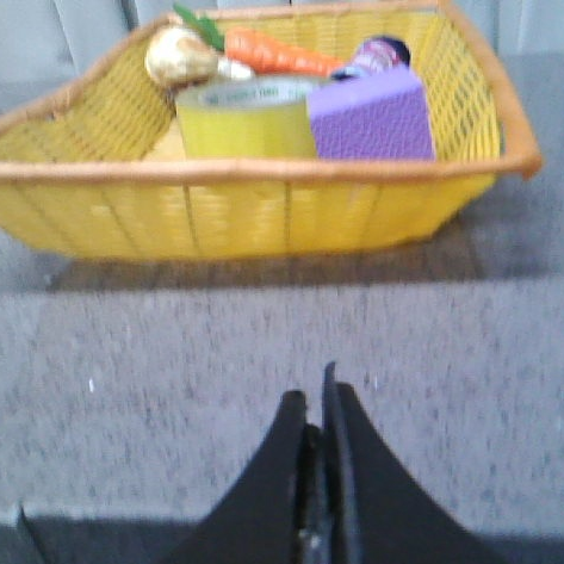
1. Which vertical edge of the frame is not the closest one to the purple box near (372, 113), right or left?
left
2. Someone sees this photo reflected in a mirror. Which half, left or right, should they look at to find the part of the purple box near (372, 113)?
left
